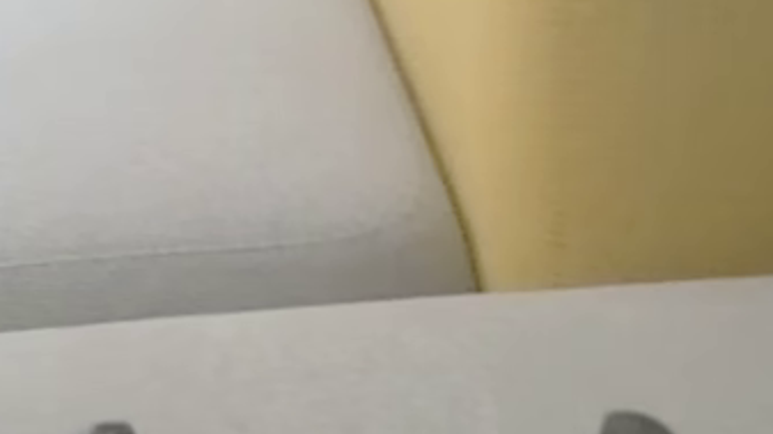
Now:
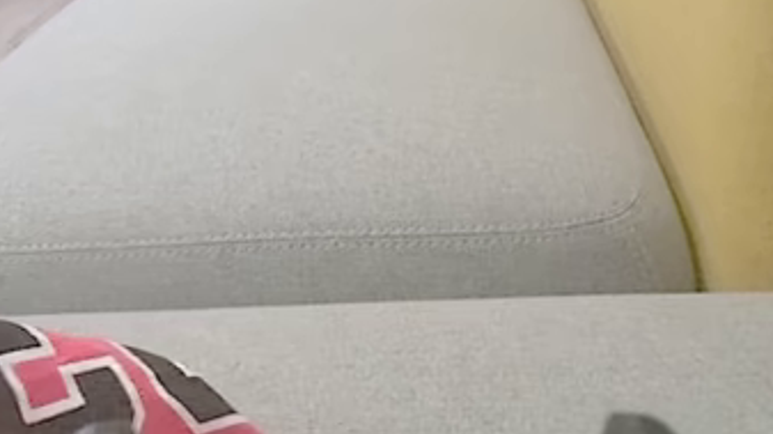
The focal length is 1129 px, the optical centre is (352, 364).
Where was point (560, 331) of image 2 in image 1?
[319, 337]
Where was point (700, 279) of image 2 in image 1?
[478, 279]
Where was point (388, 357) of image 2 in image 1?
[152, 370]
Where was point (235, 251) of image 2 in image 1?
[19, 275]
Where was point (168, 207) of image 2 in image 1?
out of view
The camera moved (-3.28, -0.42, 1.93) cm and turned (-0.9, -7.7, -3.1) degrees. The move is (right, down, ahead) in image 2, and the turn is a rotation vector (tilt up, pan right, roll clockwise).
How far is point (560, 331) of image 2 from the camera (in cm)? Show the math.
Match in image 1: (319, 337)
Lens distortion: small
With the camera's turn undone = (319, 337) rotated by (0.9, 7.7, 3.1) degrees = (473, 321)
Shift in x = 473 − 560 = -87 px
Pixels from centre = 473 − 352 = 121 px
Depth = (focal length × move right − pixels from centre × move ahead) ÷ shift = (1129 × (-3.28) − 121 × 1.93) ÷ (-87) = (-3703.12 − 233.53) ÷ (-87) = -3936.65 ÷ (-87) = 45.2 cm
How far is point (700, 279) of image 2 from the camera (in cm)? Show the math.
Match in image 1: (478, 279)
Lens distortion: small
With the camera's turn undone = (478, 279) rotated by (0.9, 7.7, 3.1) degrees = (640, 270)
Shift in x = 640 − 700 = -60 px
Pixels from centre = 640 − 352 = 288 px
Depth = (focal length × move right − pixels from centre × move ahead) ÷ shift = (1129 × (-3.28) − 288 × 1.93) ÷ (-60) = (-3703.12 − 555.84) ÷ (-60) = -4258.96 ÷ (-60) = 71.0 cm
